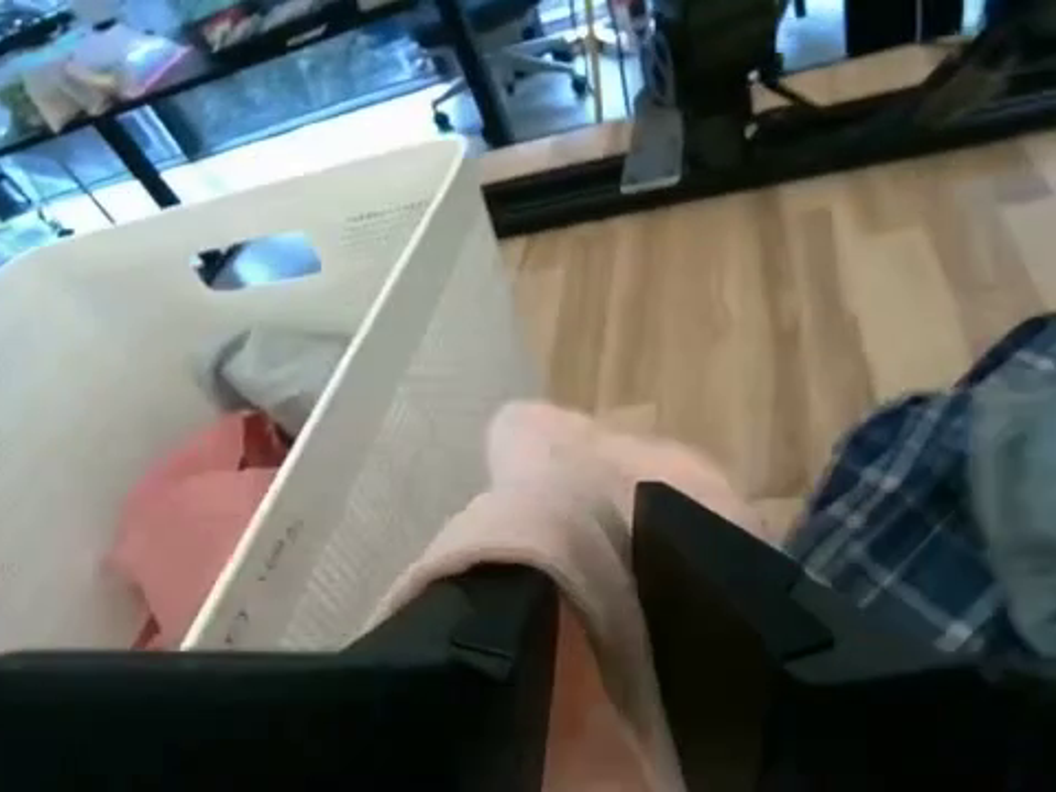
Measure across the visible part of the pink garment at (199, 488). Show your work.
Physical size ≈ 10.2 cm
Edges: (142, 593), (242, 412)
Size in pixels = √((242 - 142)² + (593 - 412)²) = 207 px
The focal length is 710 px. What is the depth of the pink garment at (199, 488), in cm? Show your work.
Depth = focal length × physical size / size in pixels = 710 × 10.2 / 207 = 35.0 cm
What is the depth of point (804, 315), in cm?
45.6
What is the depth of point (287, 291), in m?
0.38
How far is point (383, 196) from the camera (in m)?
0.34
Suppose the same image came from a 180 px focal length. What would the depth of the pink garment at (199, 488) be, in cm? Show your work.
Depth = focal length × physical size / size in pixels = 180 × 10.2 / 207 = 8.9 cm
